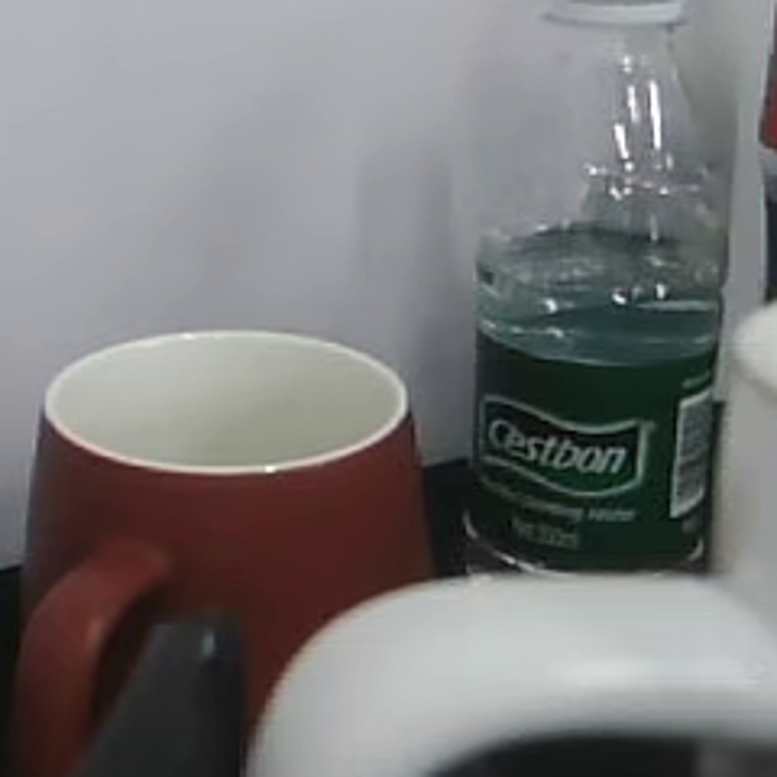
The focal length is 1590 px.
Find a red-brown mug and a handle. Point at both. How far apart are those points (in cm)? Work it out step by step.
Red-brown mug: at (150, 535), depth ≈ 16.8 cm
Handle: at (69, 655), depth ≈ 15.6 cm
Offset in the image plane ≈ 1.2 cm
Depth offset = 16.8 - 15.6 = 1.2 cm
Distance = √(offset in the image plane² + depth offset²) = √(1.2² + 1.2²) = 1.7 cm
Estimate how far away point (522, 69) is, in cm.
26.1
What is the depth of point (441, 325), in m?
0.268
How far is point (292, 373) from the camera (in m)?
0.201
